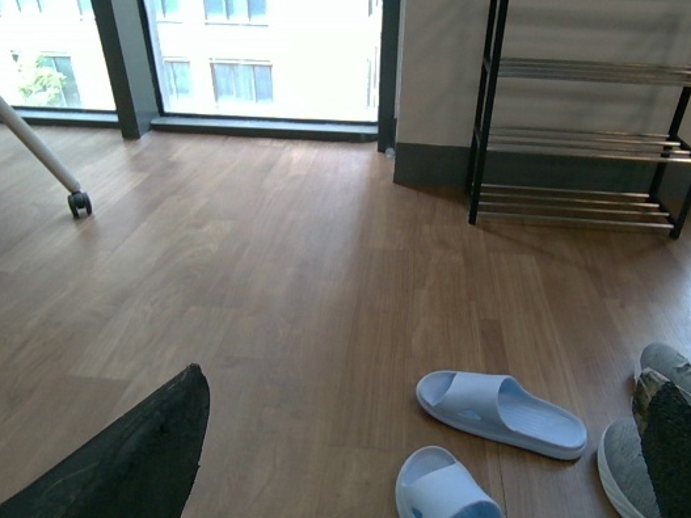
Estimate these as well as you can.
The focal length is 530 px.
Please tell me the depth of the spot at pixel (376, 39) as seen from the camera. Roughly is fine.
1801 mm.

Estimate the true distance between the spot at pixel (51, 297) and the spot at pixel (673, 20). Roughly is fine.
1409 mm.

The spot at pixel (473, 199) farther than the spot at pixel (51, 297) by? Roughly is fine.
199 mm.

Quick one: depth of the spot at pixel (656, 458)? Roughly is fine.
86 mm.

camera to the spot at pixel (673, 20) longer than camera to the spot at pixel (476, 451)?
Yep.

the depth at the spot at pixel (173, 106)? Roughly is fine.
2056 mm.

